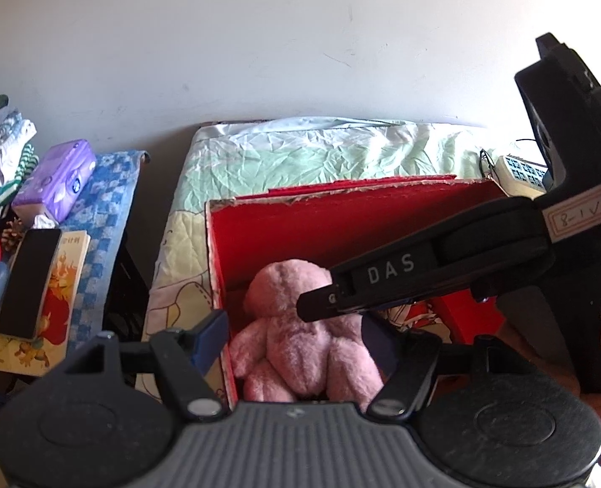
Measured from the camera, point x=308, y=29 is 45.1 cm away.
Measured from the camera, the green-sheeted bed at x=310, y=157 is 49.1 cm away.
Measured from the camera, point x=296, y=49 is 47.8 cm away.
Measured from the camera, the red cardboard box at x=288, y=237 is 27.3 cm away.
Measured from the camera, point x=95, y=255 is 34.8 cm away.
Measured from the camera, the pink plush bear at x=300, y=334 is 19.2 cm away.
